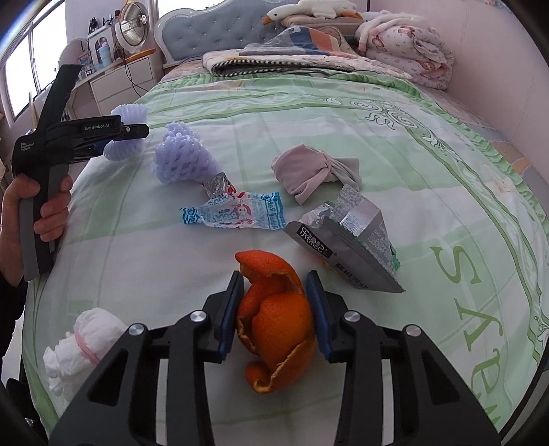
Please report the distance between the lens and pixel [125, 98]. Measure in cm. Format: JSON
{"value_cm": 113.5}

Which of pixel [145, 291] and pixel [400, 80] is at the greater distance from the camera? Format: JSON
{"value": "pixel [400, 80]"}

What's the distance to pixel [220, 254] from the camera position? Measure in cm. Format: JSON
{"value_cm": 14.3}

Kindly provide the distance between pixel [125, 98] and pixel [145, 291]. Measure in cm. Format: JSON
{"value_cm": 182.6}

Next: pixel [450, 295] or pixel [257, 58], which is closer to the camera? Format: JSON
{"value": "pixel [450, 295]"}

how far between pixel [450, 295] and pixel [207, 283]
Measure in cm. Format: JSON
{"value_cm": 18.4}

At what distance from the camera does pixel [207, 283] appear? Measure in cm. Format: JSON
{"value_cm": 12.8}

